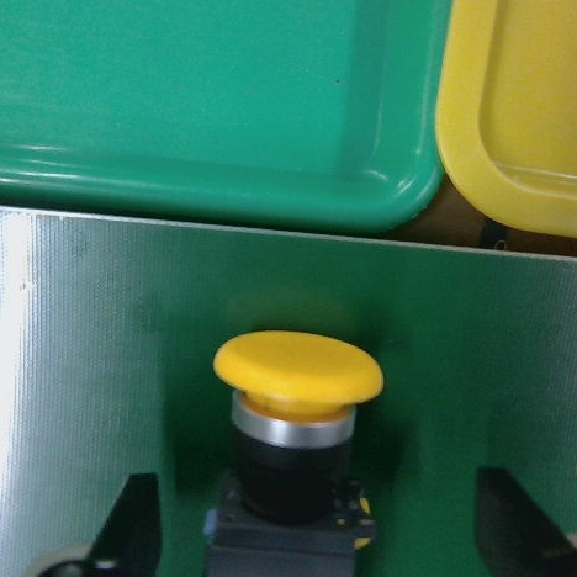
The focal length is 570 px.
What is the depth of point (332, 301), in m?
0.150
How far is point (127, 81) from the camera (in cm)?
21.2
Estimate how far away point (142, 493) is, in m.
0.132
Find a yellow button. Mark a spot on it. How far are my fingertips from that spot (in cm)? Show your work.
Where the fingertips would meet: at (313, 487), depth ~ 16.0 cm
Yellow button: at (297, 376), depth ~ 12.6 cm
Ahead = object depth - fingertip depth = 12.6 - 16.0 = -3.4 cm
Right of the fingertips ~ -0.6 cm
Down from the fingertips ~ -3.7 cm
Total distance = sqrt(ahead**2 + right**2 + down**2) = sqrt((-3.4)**2 + (-0.6)**2 + (-3.7)**2) = 5.1 cm
